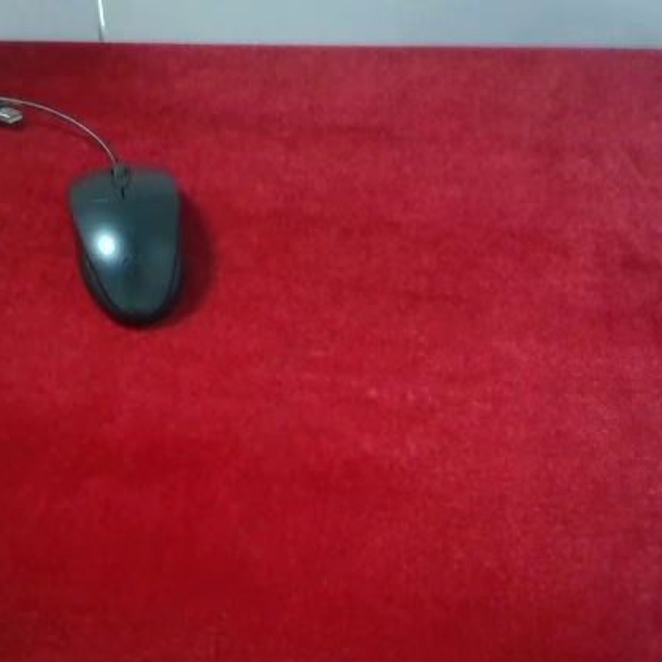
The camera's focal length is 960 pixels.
Looking at the image, does the mouse sit to the right of the end effector?
A) No B) Yes
=> A) No
How far must the jaws travel forward to reach the level of the mouse?
A) 0.38 m B) 0.56 m
=> A) 0.38 m
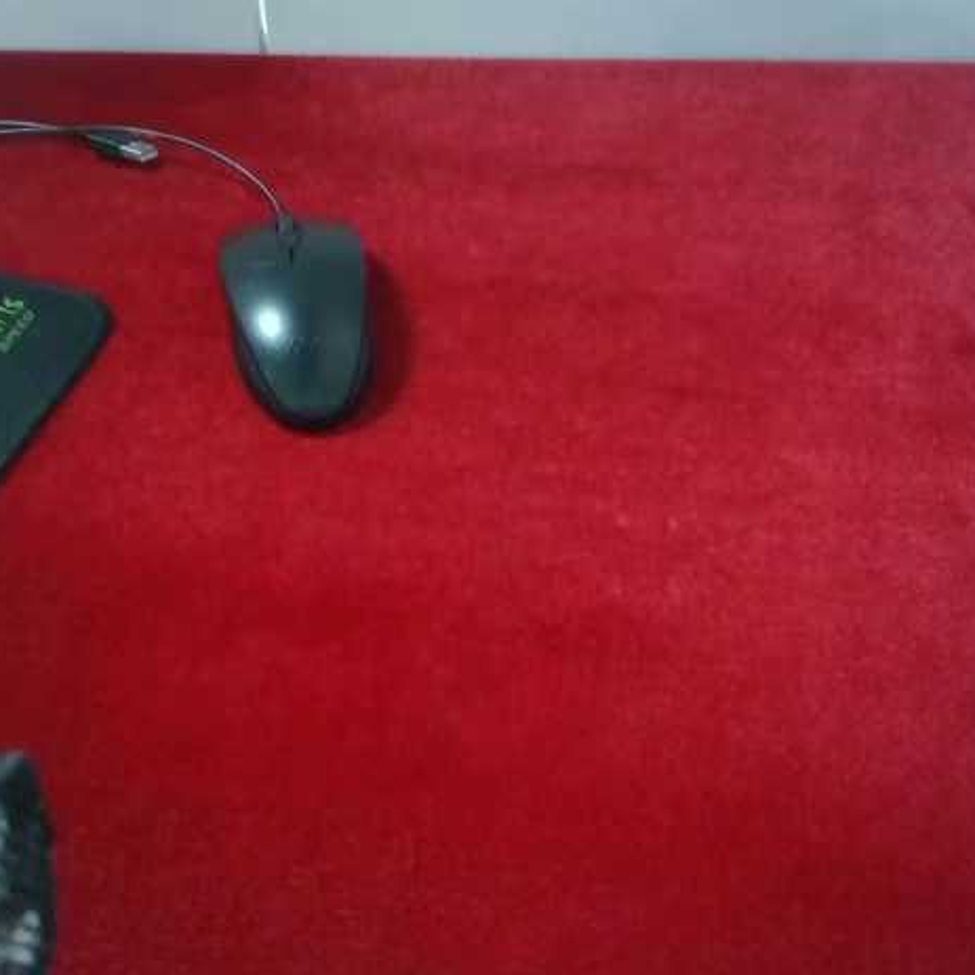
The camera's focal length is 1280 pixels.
Looking at the image, does the mouse sit to the right of the end effector?
A) No B) Yes
=> A) No
How far must the jaws travel forward to reach the level of the mouse?
A) 0.27 m B) 0.38 m
=> B) 0.38 m
